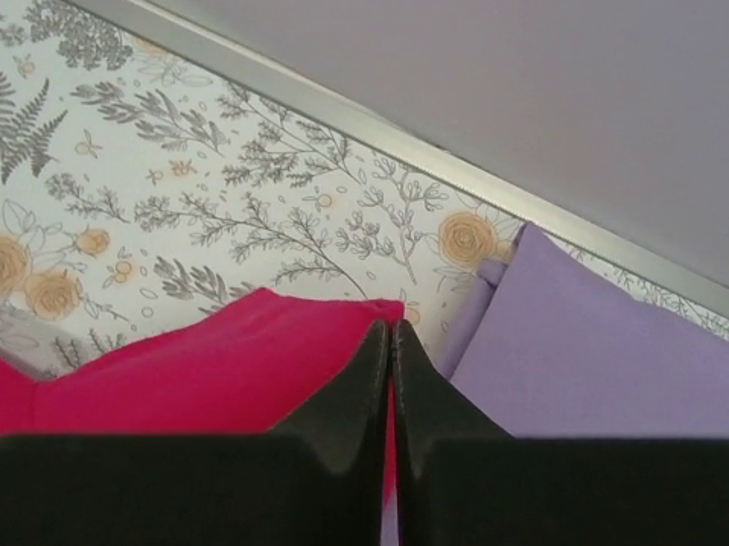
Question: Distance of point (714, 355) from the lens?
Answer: 32.3 cm

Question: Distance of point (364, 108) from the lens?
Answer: 43.1 cm

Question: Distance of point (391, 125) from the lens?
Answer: 42.9 cm

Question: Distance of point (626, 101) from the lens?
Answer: 32.0 cm

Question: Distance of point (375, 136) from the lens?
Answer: 41.5 cm

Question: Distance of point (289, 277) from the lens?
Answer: 37.6 cm

